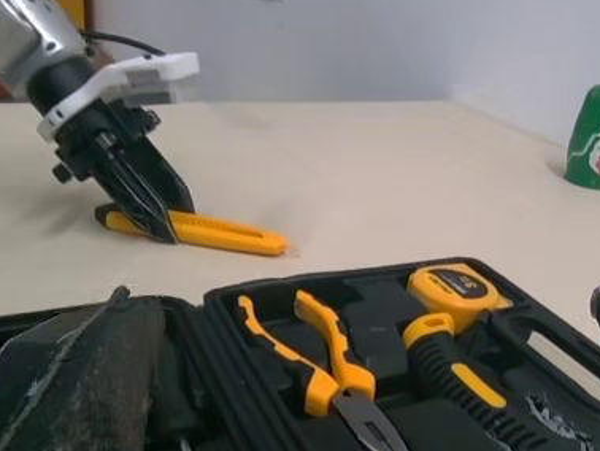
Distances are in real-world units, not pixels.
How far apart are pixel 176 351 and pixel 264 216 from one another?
217mm

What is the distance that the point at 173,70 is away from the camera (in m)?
0.404

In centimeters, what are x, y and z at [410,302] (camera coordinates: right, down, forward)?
(6.2, 4.4, 34.8)

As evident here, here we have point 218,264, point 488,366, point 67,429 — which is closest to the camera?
point 67,429

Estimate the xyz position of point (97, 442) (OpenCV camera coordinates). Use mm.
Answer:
(-23, 24, 70)

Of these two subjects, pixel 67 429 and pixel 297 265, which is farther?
pixel 297 265

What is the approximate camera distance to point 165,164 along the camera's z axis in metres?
0.461

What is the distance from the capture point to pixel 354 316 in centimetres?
32.8

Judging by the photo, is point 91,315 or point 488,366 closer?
point 91,315

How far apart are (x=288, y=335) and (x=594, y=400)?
14.9 centimetres

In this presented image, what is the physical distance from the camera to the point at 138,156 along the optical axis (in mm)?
442

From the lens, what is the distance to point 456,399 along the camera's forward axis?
27.3cm

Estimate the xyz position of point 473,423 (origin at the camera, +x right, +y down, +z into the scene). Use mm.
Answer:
(74, 84, 255)

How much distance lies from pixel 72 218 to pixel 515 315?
313 millimetres

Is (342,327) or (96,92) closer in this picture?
(342,327)

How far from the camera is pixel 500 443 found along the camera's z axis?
245 millimetres

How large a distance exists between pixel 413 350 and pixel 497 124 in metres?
0.650

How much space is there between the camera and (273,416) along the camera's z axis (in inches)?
9.87

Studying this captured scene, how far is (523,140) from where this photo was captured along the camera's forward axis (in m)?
0.810

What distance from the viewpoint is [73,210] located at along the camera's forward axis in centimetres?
47.0

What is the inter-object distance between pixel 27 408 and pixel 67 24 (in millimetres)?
423

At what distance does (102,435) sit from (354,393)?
0.691ft

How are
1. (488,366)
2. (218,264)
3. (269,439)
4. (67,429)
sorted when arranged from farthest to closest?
1. (218,264)
2. (488,366)
3. (269,439)
4. (67,429)
